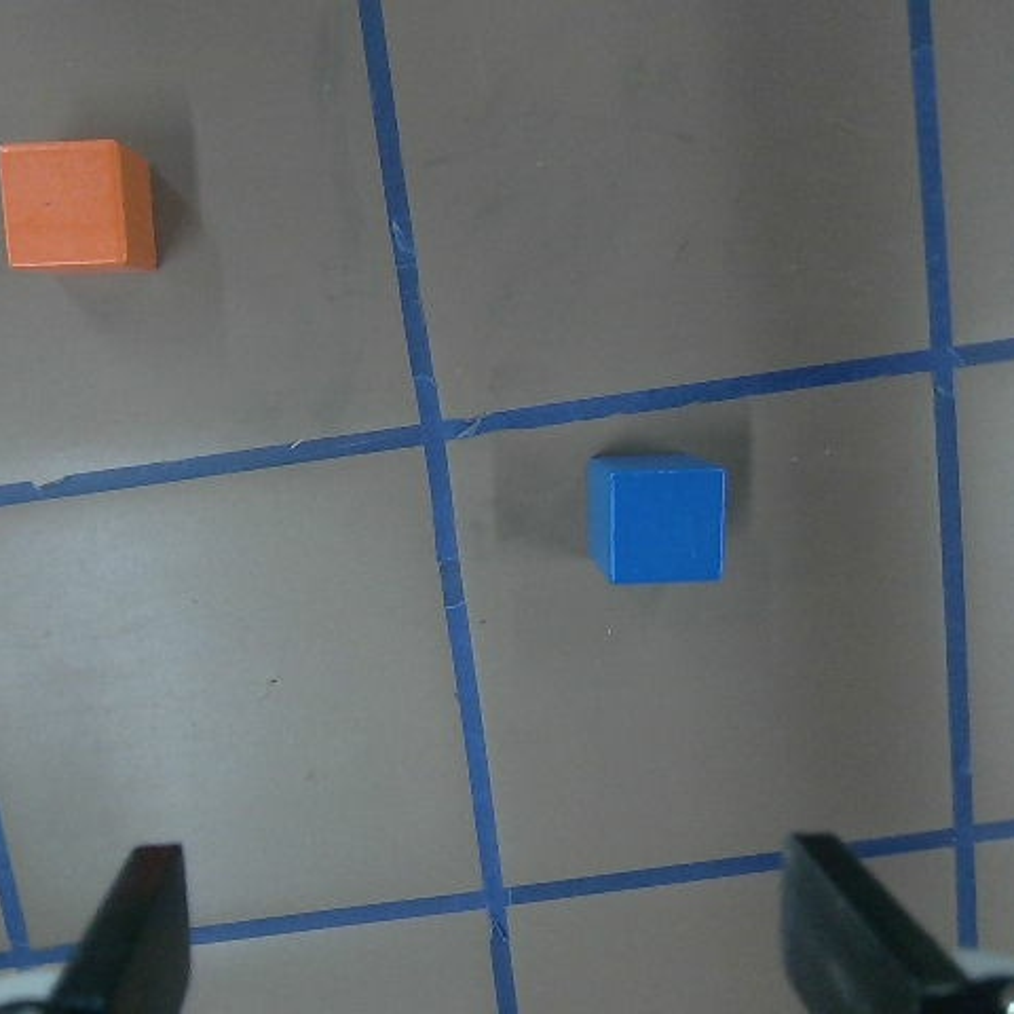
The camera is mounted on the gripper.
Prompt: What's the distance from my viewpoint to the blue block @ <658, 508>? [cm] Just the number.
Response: 41.4

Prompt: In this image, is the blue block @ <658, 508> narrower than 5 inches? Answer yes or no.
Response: yes

